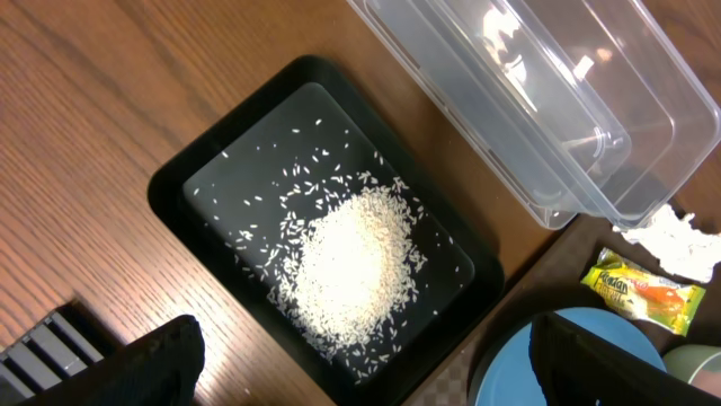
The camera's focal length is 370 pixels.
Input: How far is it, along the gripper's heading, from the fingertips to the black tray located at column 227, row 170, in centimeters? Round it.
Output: approx. 24 centimeters
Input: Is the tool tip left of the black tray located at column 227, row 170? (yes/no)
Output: no
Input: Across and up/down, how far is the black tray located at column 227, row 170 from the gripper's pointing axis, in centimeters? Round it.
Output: left 12 centimeters, then down 5 centimeters
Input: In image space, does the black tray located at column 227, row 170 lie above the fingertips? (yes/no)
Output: yes
